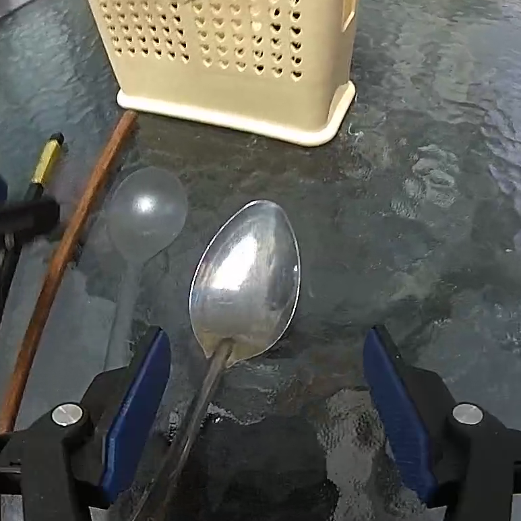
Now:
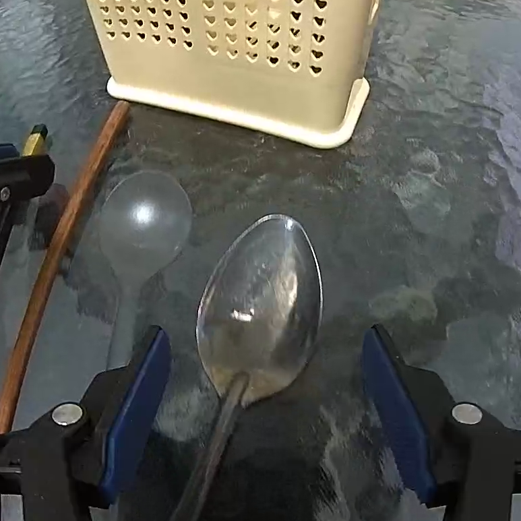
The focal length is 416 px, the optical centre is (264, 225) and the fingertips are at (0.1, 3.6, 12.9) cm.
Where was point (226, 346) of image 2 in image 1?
[215, 316]
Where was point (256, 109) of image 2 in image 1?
[248, 113]
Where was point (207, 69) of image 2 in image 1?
[203, 79]
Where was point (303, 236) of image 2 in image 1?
[285, 219]
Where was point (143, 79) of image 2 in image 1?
[147, 90]
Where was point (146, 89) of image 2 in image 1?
[151, 99]
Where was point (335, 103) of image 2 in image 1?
[318, 104]
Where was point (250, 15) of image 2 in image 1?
[236, 29]
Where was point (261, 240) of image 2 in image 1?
[247, 225]
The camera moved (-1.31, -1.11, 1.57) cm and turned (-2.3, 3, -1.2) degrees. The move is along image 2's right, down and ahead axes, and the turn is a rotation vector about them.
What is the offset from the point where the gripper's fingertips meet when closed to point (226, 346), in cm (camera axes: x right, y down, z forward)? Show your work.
Match in image 1: (215, 316)
Lens distortion: small
Without the rotation = (215, 316) rotated by (2.3, -3, 1.2) degrees = (192, 298)
Disparity in y = 298 - 346 = -48 px
Pixels from centre = 298 - 225 = 73 px
Depth = (focal length * move down - pixels from centre * move ahead) / disparity = (416 * (-1.11) - 73 * 1.57) / (-48) = (-461.76 - 114.61) / (-48) = -576.37 / (-48) = 12.0 cm
Right of the camera = (x - centre x) * depth / focal length = (226 - 264) * 12.0 / 416 = -1.1 cm
Down from the camera = (y - centre y) * depth / focal length = (346 - 225) * 12.0 / 416 = 3.5 cm
Offset = (right, down, depth) - fingertips = (-1.1, 3.5, 12.0) - (0.1, 3.6, 12.9) = (-1.2, -0.1, -0.9) cm
Is that point where the fingertips would close? yes
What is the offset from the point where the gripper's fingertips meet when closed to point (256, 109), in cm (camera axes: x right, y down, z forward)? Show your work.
Match in image 1: (248, 113)
Lens distortion: small
Without the rotation = (248, 113) rotated by (2.3, -3, 1.2) degrees = (228, 94)
Disparity in x = 228 - 256 = -28 px
Pixels from centre = 228 - 264 = -36 px
Depth = (focal length * move right - pixels from centre * move ahead) / disparity = (416 * (-1.31) - (-36) * 1.57) / (-28) = (-544.96 - (-56.52)) / (-28) = -488.44 / (-28) = 17.4 cm
Right of the camera ≈ -0.3 cm
Down from the camera ≈ -5.0 cm
Offset = (right, down, depth) - fingertips = (-0.3, -5.0, 17.4) - (0.1, 3.6, 12.9) = (-0.4, -8.6, 4.5) cm
Is that point where the fingertips would close? no
